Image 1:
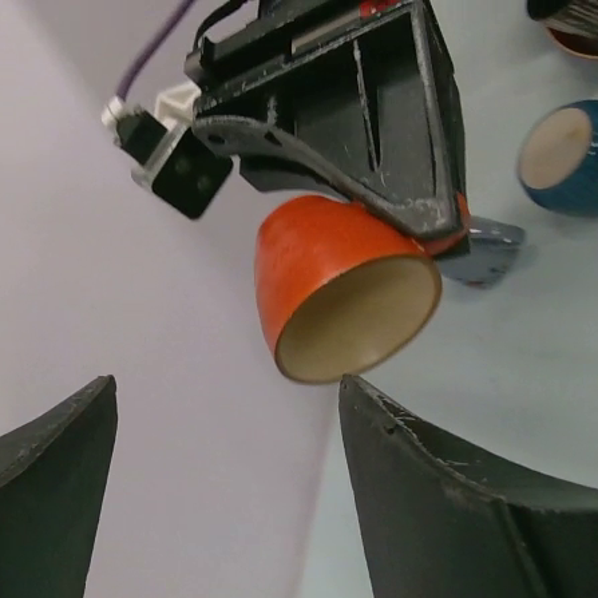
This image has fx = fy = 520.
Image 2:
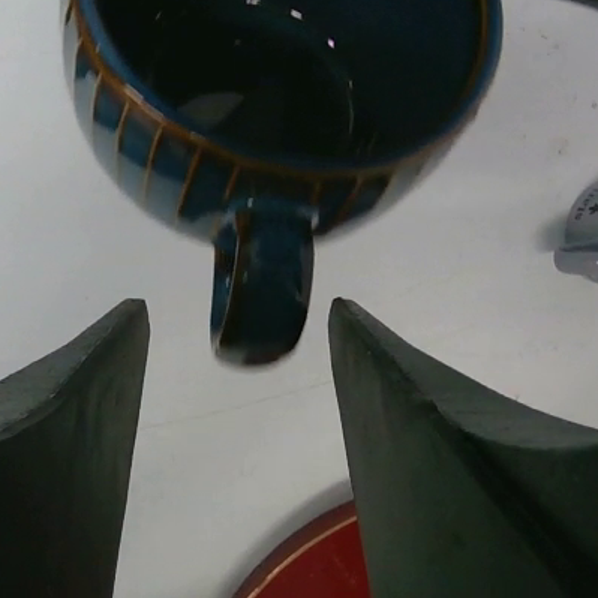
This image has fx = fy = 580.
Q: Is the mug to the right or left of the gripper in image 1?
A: Right.
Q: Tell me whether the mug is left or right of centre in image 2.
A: Left.
